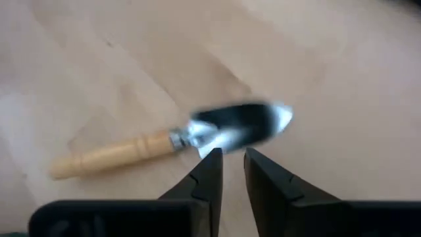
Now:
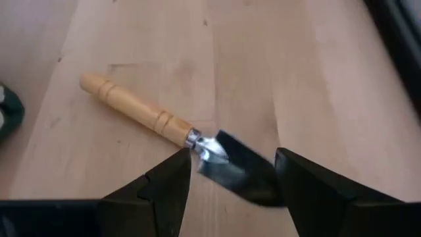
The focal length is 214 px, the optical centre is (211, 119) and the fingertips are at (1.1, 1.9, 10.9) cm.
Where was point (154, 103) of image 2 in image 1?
[123, 138]
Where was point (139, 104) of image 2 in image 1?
[112, 150]
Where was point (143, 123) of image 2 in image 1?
[127, 161]
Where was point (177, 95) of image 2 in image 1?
[135, 116]
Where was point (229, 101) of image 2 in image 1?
[179, 85]
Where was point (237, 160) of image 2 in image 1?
[223, 124]
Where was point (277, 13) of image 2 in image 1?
out of view
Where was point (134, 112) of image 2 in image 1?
[114, 159]
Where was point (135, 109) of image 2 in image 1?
[113, 156]
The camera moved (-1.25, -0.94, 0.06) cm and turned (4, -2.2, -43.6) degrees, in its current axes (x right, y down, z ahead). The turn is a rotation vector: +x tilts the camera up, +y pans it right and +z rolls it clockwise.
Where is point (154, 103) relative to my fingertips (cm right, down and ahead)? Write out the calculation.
In image 1: (123, 138)
Lens distortion: small
With the camera's turn undone = (123, 138) rotated by (-4, 2.2, 43.6) degrees = (138, 89)
Disparity in x = 138 − 154 = -16 px
Pixels from centre = 138 − 211 = -73 px
Depth = (focal length × move right − pixels from centre × move ahead) ÷ disparity = (214 × (-1.25) − (-73) × 0.06) ÷ (-16) = (-267.5 − (-4.38)) ÷ (-16) = -263.12 ÷ (-16) = 16.4 cm
Right of the camera = (x − centre x) × depth ÷ focal length = (154 − 211) × 16.4 ÷ 214 = -4.4 cm
Down from the camera = (y − centre y) × depth ÷ focal length = (103 − 119) × 16.4 ÷ 214 = -1.2 cm
From the fingertips = (right, down, depth) − fingertips = (-4.4, -1.2, 16.4) − (1.1, 1.9, 10.9) = (-5.5, -3.1, 5.5) cm
Would closing now pinch that exact spot? no
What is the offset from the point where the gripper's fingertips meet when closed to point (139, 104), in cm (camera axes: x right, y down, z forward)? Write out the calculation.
In image 1: (112, 150)
Lens distortion: small
With the camera's turn undone = (112, 150) rotated by (-4, 2.2, 43.6) degrees = (122, 90)
Disparity in x = 122 − 139 = -17 px
Pixels from centre = 122 − 211 = -89 px
Depth = (focal length × move right − pixels from centre × move ahead) ÷ disparity = (214 × (-1.25) − (-89) × 0.06) ÷ (-17) = (-267.5 − (-5.34)) ÷ (-17) = -262.16 ÷ (-17) = 15.4 cm
Right of the camera = (x − centre x) × depth ÷ focal length = (139 − 211) × 15.4 ÷ 214 = -5.2 cm
Down from the camera = (y − centre y) × depth ÷ focal length = (104 − 119) × 15.4 ÷ 214 = -1.1 cm
From the fingertips = (right, down, depth) − fingertips = (-5.2, -1.1, 15.4) − (1.1, 1.9, 10.9) = (-6.3, -3.0, 4.5) cm
Would closing now pinch that exact spot? no
